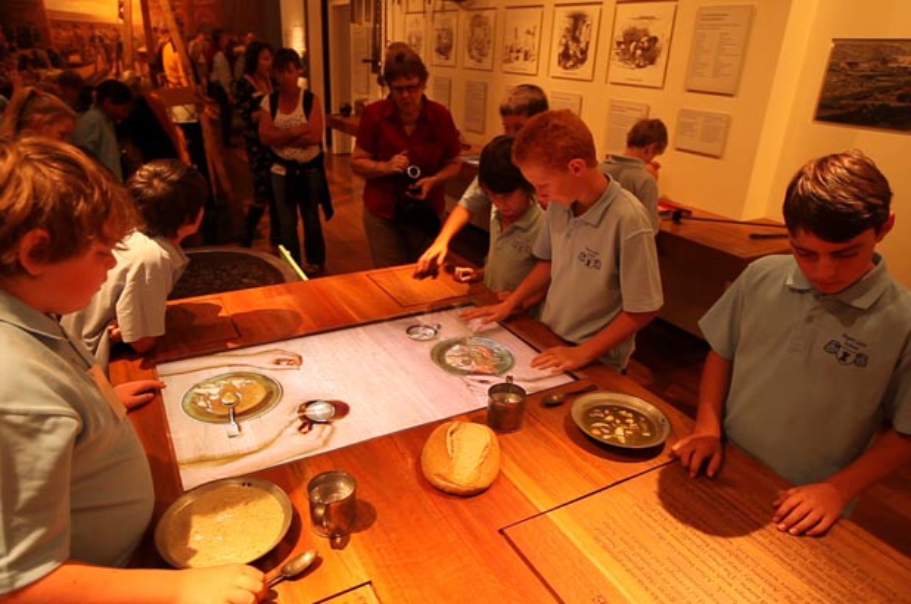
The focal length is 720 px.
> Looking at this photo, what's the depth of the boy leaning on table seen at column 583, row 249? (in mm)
1896 mm
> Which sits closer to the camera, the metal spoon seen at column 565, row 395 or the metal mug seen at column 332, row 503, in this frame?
The metal mug
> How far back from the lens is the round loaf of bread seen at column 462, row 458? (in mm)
1336 mm
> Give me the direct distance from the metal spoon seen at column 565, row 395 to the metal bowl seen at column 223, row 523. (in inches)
30.3 in
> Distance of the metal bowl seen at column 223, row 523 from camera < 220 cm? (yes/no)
Yes
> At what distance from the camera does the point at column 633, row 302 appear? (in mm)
1777 mm
